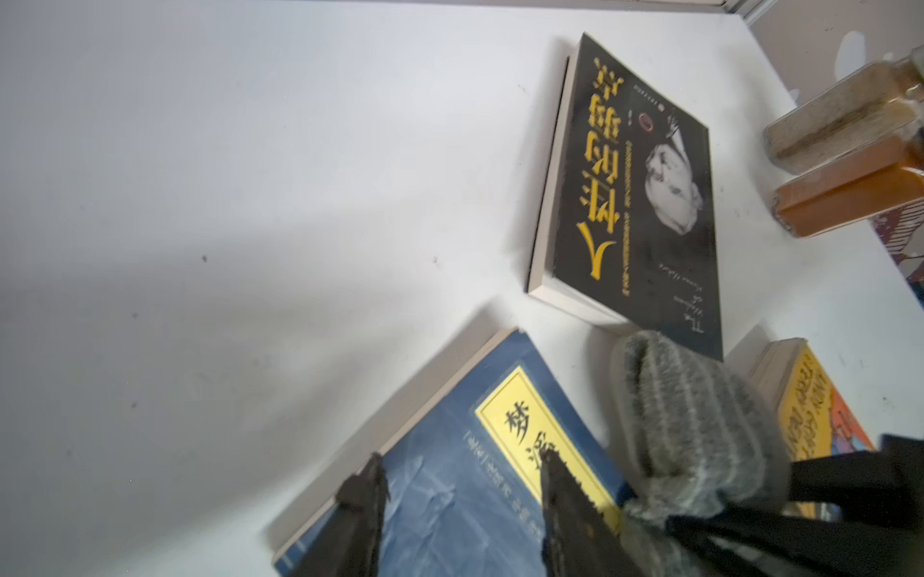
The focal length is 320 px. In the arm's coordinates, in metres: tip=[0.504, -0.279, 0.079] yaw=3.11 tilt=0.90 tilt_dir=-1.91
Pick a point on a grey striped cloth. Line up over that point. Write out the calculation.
Grey striped cloth: pixel (700, 424)
Where the gripper would land: (419, 451)
Error right in the picture: about 0.134 m
Error up in the picture: about 0.009 m
Picture right, in the arm's axes = (cos(yaw), sin(yaw)) = (cos(3.11), sin(3.11)) = (-1.000, 0.032)
Picture up, in the arm's axes = (-sin(yaw), cos(yaw)) = (-0.032, -1.000)
Move = error right * picture right + error up * picture up = 0.134 * (-1.000, 0.032) + 0.009 * (-0.032, -1.000) = (-0.134, -0.005) m
Goal = tip + move = (0.504, -0.279) + (-0.134, -0.005) = (0.370, -0.284) m
Distance to move = sqrt((-0.134)^2 + (-0.005)^2) = 0.134 m
Already lined up (within 0.02 m)? 0.134 >= 0.02, so no
